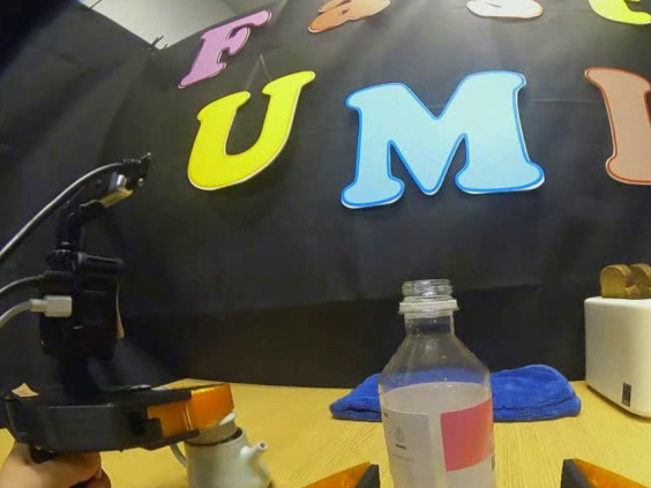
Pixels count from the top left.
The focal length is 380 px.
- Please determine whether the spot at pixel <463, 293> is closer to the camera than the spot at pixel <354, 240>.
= Yes.
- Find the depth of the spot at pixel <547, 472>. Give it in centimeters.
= 21.8
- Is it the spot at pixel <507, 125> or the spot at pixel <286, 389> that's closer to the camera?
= spot at pixel <507, 125>
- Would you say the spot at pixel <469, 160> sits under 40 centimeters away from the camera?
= No.
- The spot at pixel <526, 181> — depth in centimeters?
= 53.0
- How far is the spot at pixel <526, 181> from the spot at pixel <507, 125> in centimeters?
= 12.8
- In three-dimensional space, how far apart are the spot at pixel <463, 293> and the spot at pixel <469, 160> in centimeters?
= 25.5
